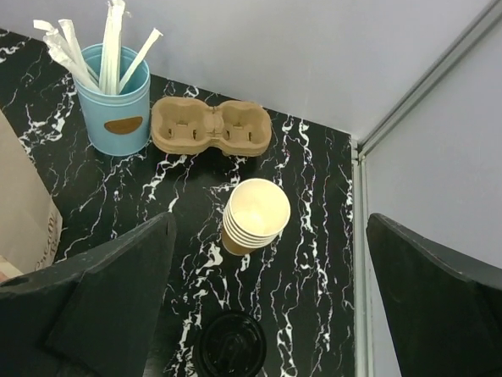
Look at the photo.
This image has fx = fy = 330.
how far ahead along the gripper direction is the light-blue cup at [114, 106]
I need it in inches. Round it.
12
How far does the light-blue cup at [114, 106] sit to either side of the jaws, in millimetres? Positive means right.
-230
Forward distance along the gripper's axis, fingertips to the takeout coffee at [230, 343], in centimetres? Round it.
3
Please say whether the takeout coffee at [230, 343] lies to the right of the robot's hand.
no
